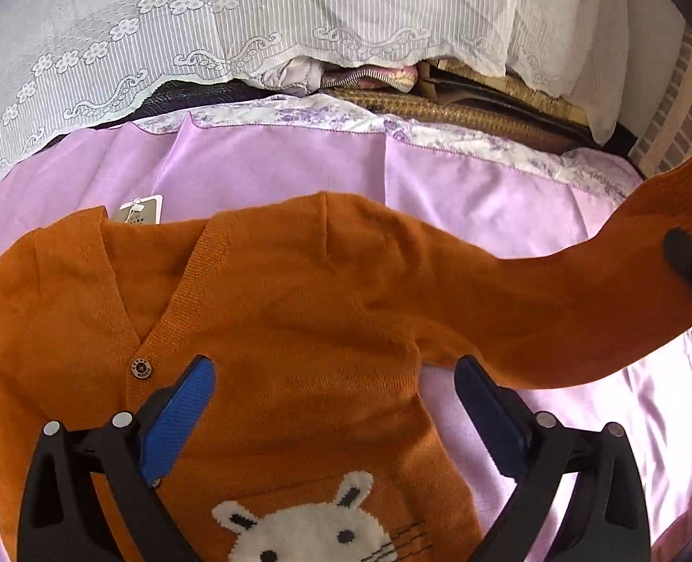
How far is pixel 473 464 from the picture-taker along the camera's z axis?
4.91 inches

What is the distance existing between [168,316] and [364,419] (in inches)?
4.85

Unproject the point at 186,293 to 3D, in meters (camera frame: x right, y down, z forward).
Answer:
(-0.095, 0.008, 0.157)

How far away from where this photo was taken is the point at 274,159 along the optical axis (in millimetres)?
258

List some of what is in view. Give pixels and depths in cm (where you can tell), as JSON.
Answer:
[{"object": "purple sheet", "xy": [261, 166], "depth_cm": 25.4}, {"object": "orange knit cardigan", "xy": [289, 326], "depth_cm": 15.7}, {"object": "white lace cover", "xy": [241, 28]}, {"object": "paper tag", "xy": [140, 208], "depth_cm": 20.5}]

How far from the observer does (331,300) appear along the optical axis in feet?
0.54

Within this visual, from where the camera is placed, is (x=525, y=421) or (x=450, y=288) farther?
(x=450, y=288)

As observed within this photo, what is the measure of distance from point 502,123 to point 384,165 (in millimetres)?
373

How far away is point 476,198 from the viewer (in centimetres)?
26.0

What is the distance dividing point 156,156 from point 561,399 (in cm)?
43.5

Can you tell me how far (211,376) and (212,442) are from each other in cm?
4.3

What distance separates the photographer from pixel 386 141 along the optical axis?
269 millimetres

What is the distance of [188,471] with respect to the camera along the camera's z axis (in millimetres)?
102

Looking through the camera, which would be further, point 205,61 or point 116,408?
point 205,61

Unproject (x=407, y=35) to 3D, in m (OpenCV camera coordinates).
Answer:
(0.097, -0.365, 0.313)

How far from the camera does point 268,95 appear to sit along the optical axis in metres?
0.39

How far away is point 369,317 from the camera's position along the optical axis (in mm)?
158

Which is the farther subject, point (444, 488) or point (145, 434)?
point (444, 488)
